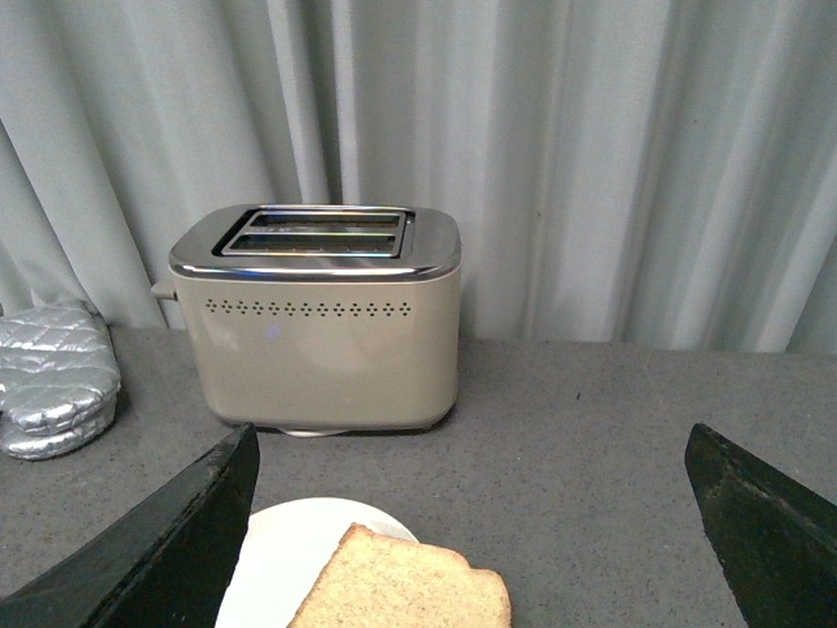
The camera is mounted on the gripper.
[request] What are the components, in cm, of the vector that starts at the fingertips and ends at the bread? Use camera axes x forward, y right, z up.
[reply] [25.0, -3.4, -15.4]
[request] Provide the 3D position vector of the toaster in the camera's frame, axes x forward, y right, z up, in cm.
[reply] [42.2, -7.9, 1.0]
